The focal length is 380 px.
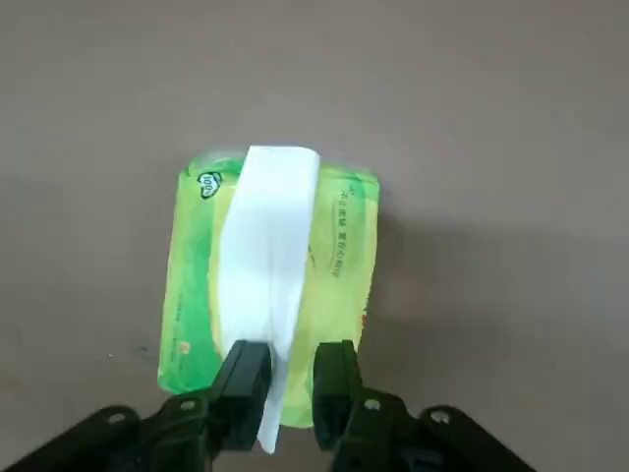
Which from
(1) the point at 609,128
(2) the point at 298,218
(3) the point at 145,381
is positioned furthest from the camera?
(3) the point at 145,381

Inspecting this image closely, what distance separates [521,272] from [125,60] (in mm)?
283

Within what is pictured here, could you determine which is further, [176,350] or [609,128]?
[609,128]

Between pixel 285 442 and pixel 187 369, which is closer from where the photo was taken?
pixel 187 369

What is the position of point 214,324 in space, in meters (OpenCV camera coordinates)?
(-0.050, 0.041, 0.183)

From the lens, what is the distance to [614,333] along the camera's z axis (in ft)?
0.764

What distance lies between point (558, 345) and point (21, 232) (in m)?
0.360

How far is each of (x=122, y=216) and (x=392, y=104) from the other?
188 millimetres

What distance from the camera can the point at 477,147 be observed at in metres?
0.229

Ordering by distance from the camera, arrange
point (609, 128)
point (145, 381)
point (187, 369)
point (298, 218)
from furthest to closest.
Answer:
point (145, 381), point (609, 128), point (187, 369), point (298, 218)

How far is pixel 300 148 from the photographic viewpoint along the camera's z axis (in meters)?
0.168

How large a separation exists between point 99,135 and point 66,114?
26 mm

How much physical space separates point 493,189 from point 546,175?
1.27 inches

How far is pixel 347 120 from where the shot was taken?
23.4cm

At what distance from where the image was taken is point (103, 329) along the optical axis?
25.7 cm

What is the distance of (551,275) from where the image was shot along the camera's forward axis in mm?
233

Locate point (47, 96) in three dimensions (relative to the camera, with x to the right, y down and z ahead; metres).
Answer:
(-0.177, -0.094, 0.247)

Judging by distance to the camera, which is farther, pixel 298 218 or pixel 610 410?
pixel 610 410

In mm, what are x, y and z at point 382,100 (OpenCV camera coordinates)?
(40, -85, 231)

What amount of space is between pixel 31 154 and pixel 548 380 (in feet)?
1.203

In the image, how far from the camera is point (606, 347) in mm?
234

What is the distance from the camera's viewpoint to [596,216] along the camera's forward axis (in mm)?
228

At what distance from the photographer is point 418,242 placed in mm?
237
